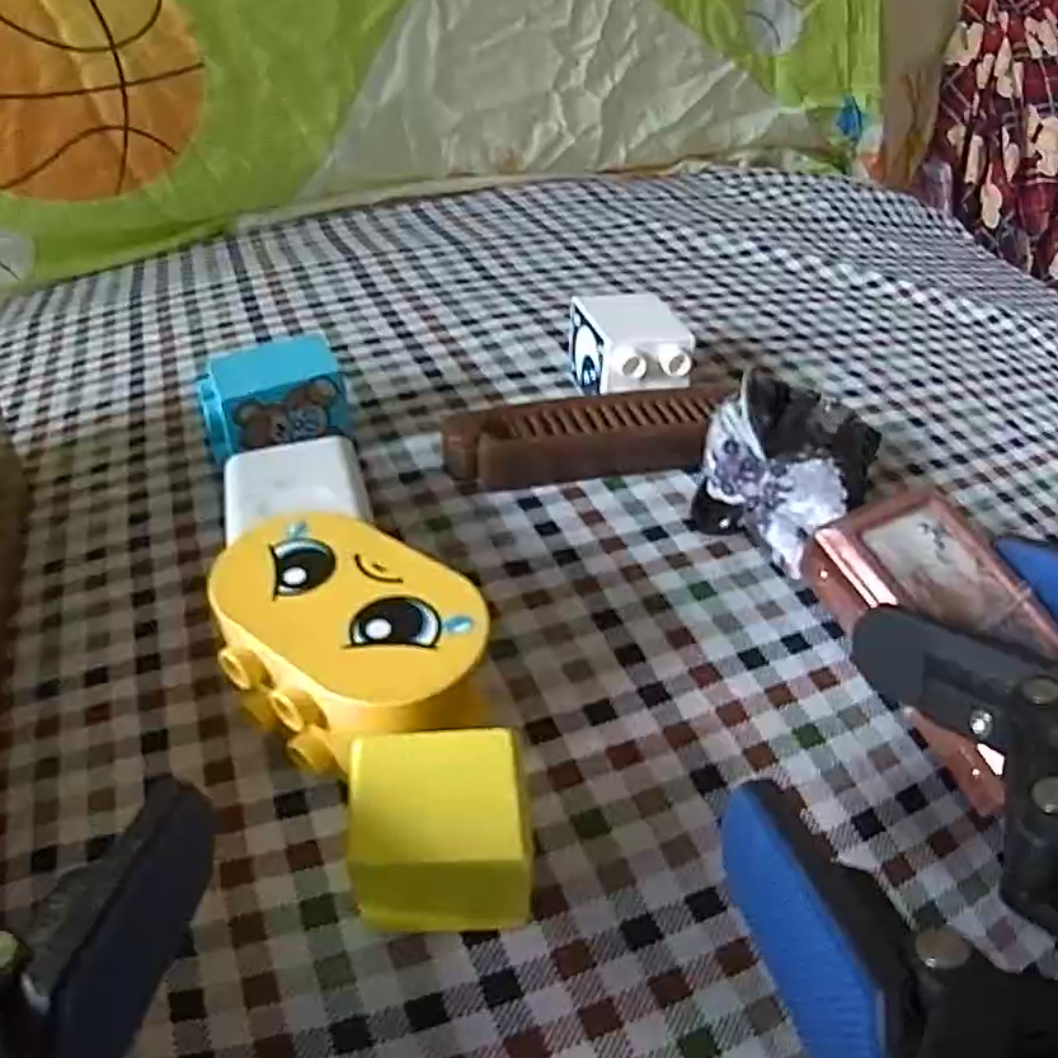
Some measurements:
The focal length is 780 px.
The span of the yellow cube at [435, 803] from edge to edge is 0.03 m.
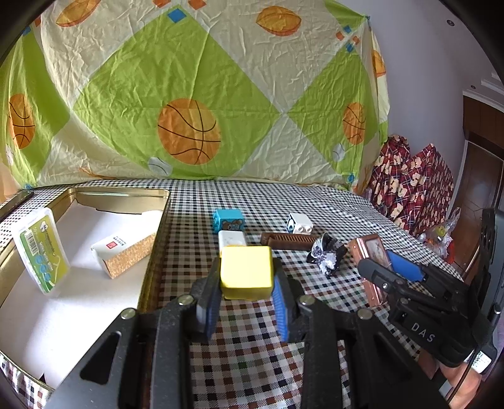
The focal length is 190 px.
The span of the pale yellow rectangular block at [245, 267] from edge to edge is 0.03 m.
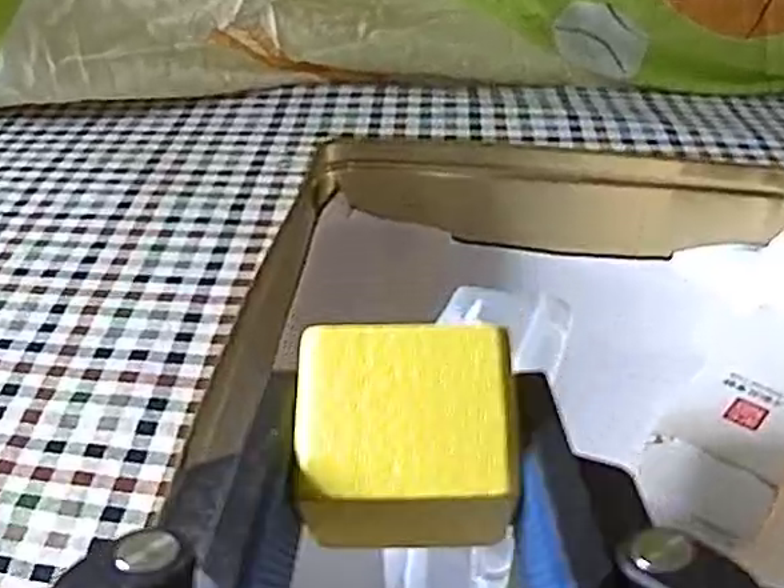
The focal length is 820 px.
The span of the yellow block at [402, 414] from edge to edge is 0.03 m.
